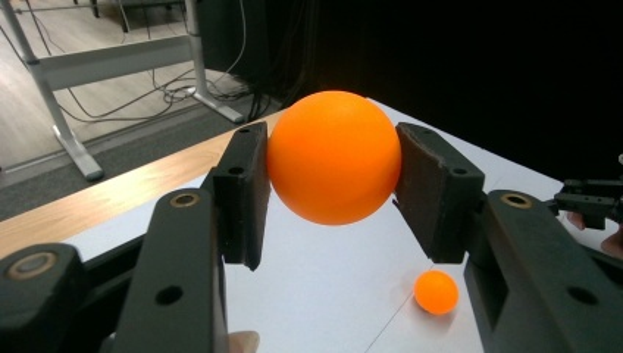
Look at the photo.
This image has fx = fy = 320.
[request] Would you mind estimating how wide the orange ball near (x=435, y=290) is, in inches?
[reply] 1.5in
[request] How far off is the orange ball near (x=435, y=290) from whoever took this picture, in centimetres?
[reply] 29.3cm
